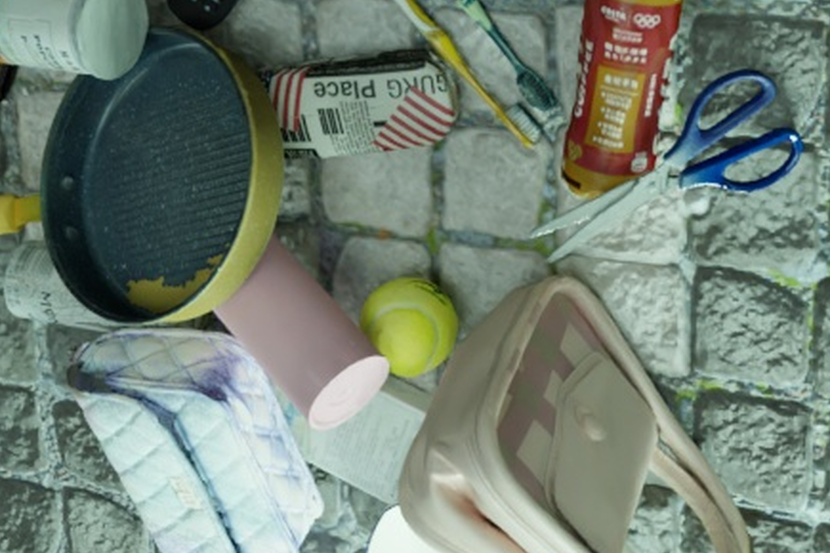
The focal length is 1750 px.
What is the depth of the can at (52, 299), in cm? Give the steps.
Edges: (25, 240), (110, 329)
Real size ≈ 8.8 cm
Size in pixels = sqrt((110 - 25)^2 + (329 - 240)^2) = 123 px
Depth = focal length * real size / size in pixels = 1750 * 8.8 / 123 = 125.2 cm
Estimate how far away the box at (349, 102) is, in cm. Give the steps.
Edges: (277, 118), (455, 93)
Real size ≈ 11.7 cm
Size in pixels = sqrt((455 - 277)^2 + (118 - 93)^2) = 180 px
Depth = focal length * real size / size in pixels = 1750 * 11.7 / 180 = 113.8 cm
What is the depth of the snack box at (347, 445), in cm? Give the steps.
Edges: (280, 398), (429, 398)
Real size ≈ 10.5 cm
Size in pixels = 429 - 280 = 149 px
Depth = focal length * real size / size in pixels = 1750 * 10.5 / 149 = 123.3 cm
